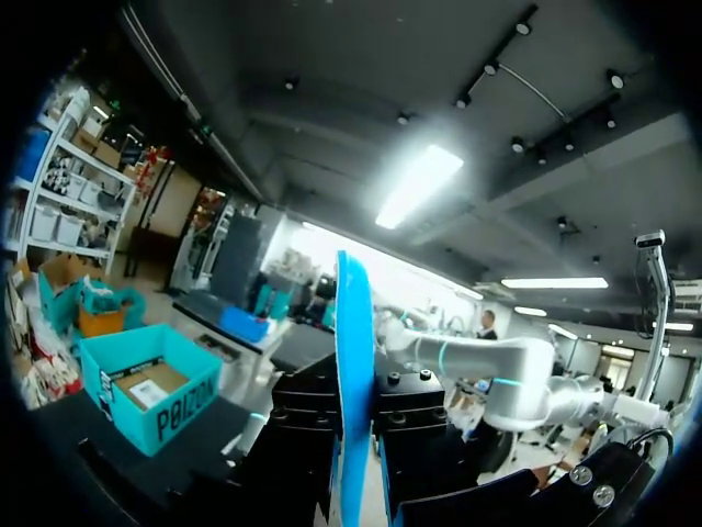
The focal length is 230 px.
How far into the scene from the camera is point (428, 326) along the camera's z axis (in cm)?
133.8

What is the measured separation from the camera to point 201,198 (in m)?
3.971

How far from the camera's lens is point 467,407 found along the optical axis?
80.72 inches

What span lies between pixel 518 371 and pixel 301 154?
3.973m

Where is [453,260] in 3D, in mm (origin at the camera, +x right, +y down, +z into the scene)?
(2272, -230, 5168)

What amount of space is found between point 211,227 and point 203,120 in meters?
2.362

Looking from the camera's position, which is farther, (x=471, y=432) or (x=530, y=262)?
(x=530, y=262)

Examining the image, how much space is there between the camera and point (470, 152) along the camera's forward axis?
2.015 metres

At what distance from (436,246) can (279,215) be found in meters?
3.679

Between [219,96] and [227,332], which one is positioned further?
[219,96]

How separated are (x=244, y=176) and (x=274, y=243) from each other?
68.16 inches

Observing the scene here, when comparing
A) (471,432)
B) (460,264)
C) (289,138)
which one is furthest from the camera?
(460,264)

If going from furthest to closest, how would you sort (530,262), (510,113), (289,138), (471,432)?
(530,262) > (289,138) > (471,432) > (510,113)

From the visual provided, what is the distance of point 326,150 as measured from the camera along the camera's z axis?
3.094 metres

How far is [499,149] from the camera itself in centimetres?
176.1

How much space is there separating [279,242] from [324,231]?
106.6cm

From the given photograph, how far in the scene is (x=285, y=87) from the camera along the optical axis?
6.503ft

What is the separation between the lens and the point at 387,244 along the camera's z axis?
509.8 cm

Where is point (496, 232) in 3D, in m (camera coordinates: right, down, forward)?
(2.269, -0.625, 3.278)

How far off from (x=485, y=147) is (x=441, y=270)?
353.8 cm

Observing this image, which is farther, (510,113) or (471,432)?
(471,432)

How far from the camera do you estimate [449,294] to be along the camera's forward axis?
5276mm

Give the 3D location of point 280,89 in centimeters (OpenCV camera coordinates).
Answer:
(-92.3, -216.4, 203.7)
